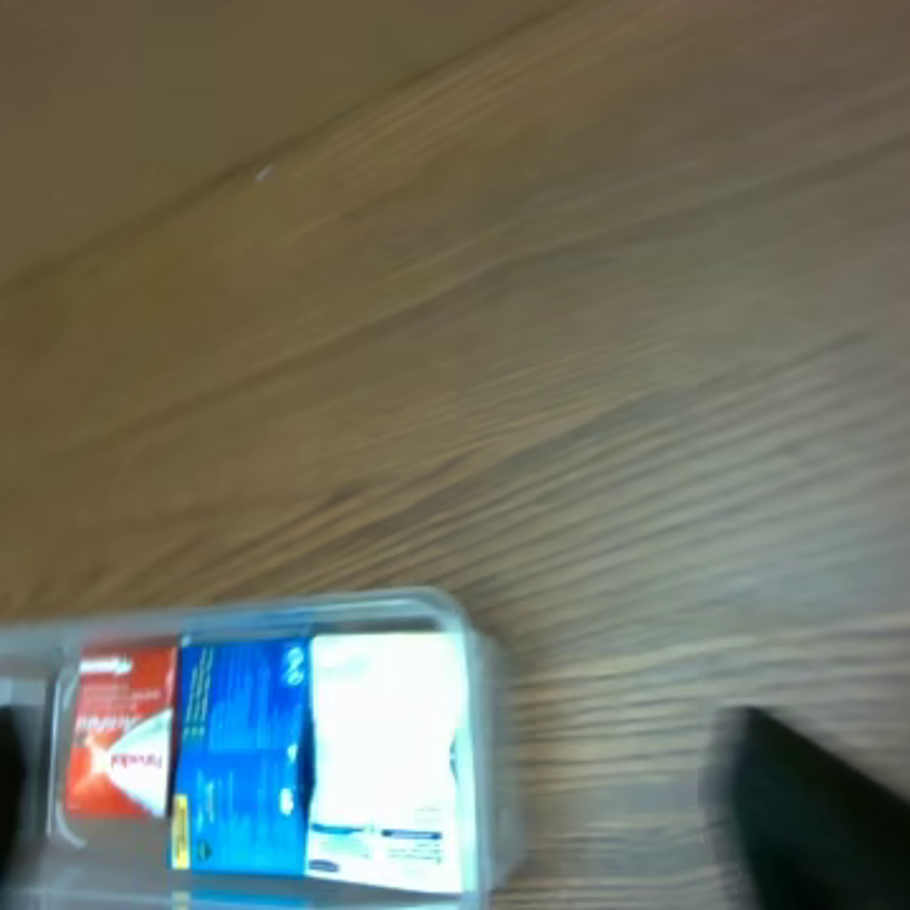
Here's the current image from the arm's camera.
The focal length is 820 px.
forward distance from the fingertips along the gripper's axis to the blue box at (241, 779) (cm): 23
wrist-cam vertical offset from the gripper axis to the blue box at (241, 779) (cm): down 24
lateral correction for the blue box at (241, 779) (cm): left 6
